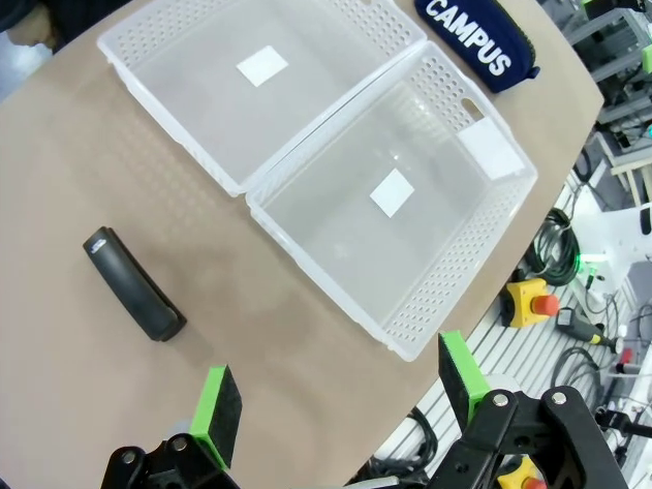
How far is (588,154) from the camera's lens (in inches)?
73.90

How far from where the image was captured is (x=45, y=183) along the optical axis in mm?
305

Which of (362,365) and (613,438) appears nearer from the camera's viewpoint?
(362,365)

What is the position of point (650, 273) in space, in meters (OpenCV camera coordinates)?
(2.349, 0.198, 1.973)

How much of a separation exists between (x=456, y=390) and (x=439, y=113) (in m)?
0.41

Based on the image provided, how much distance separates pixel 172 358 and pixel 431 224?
323 millimetres

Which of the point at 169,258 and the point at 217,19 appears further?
the point at 217,19

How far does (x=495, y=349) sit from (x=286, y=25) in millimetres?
620

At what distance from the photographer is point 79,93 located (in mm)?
322

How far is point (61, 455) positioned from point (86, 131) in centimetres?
34.4

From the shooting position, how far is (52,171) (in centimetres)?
30.9

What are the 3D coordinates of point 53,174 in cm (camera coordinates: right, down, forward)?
(-28.0, -7.3, 30.9)

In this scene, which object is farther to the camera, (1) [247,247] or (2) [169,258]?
(1) [247,247]

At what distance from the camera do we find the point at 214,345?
348mm

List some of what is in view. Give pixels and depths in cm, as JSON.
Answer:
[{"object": "stapler", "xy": [133, 284], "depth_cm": 28.8}, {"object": "whole pouch", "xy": [478, 42], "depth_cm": 45.3}]

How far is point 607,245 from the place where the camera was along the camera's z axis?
60.0 cm

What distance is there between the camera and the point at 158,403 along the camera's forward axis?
1.060 feet

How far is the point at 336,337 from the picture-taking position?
388mm
